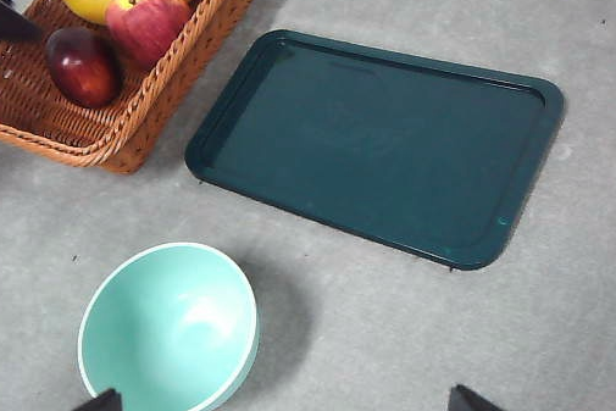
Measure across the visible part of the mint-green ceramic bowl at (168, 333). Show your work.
True size ≈ 11.9 cm
Edge pixels: (78, 334), (259, 334)
Size in pixels = 259 - 78 = 181 px
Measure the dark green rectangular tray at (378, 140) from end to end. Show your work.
True size ≈ 27.1 cm
Edge pixels: (228, 81), (533, 186)
Size in pixels = √((533 - 228)² + (186 - 81)²) = 323 px
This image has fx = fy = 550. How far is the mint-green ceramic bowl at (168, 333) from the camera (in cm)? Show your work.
Distance from the camera = focal length · true size / size in pixels = 550 · 11.9 / 181 = 36.2 cm
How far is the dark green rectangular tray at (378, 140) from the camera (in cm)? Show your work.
Distance from the camera = focal length · true size / size in pixels = 550 · 27.1 / 323 = 46.1 cm
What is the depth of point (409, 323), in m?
0.365
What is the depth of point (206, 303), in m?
0.403
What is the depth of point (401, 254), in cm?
38.7
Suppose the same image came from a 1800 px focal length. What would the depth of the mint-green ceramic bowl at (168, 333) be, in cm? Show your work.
Distance from the camera = focal length · true size / size in pixels = 1800 · 11.9 / 181 = 118.3 cm
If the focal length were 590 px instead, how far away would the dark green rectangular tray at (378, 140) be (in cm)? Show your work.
Distance from the camera = focal length · true size / size in pixels = 590 · 27.1 / 323 = 49.5 cm
